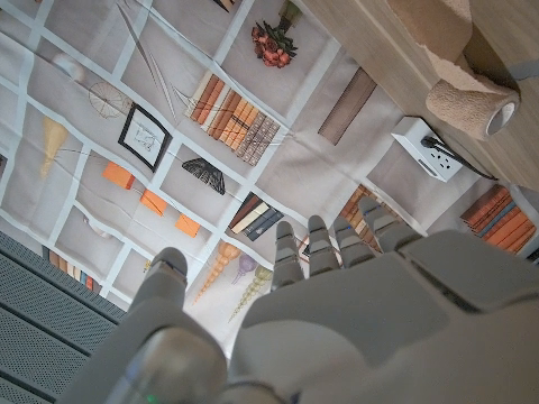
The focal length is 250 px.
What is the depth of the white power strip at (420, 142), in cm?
50.0
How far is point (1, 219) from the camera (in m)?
0.661
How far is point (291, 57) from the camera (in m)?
0.527
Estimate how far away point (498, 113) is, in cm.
26.6
